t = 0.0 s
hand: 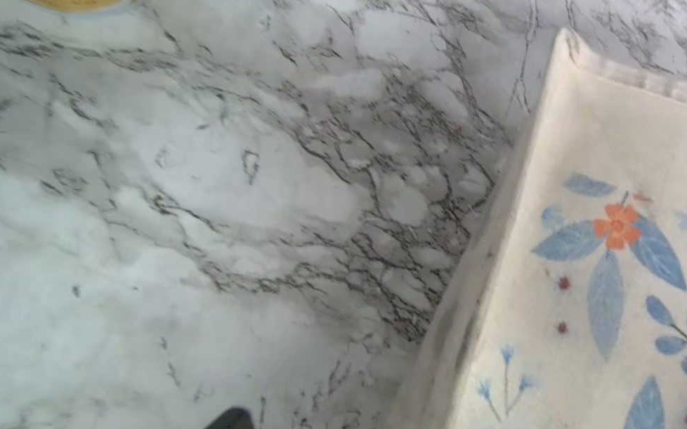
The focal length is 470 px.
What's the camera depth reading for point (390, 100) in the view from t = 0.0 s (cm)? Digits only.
27.1
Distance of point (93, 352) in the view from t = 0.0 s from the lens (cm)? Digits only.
23.7
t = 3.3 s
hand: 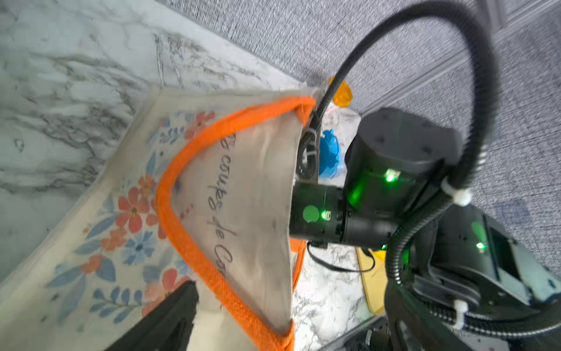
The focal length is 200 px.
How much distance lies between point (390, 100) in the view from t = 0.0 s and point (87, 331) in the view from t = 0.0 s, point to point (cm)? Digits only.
17.0
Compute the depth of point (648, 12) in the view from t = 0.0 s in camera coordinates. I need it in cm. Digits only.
31.5
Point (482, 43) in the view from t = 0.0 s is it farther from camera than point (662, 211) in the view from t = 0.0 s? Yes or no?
Yes
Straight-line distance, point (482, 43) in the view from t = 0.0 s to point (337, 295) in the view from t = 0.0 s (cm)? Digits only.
17.0
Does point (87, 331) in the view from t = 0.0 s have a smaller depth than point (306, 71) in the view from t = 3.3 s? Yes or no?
Yes
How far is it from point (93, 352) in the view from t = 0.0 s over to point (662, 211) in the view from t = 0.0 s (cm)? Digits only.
24.3
